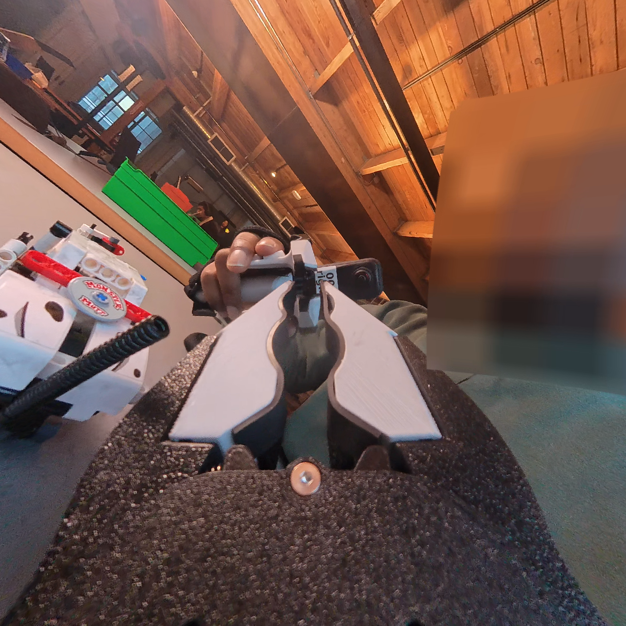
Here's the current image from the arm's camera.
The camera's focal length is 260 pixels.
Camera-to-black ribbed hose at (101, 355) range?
3.0 inches
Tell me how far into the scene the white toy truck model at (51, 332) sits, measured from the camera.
3.7 inches
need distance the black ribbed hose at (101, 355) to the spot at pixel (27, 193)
19.7 inches
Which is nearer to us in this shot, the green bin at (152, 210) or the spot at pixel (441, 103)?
the green bin at (152, 210)
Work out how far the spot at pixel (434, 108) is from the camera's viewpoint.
109.4 inches
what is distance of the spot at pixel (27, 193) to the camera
15.0 inches
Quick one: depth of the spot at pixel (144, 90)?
195.8 inches
